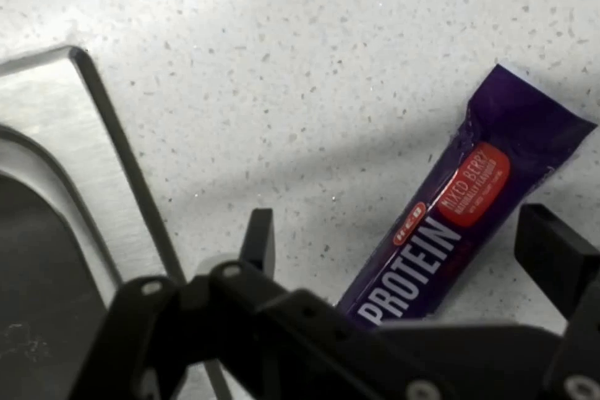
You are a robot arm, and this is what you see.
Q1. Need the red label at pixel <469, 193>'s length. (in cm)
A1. 3.5cm

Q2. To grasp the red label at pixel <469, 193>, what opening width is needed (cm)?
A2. 1.9cm

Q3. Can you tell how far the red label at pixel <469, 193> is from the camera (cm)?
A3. 18.7cm

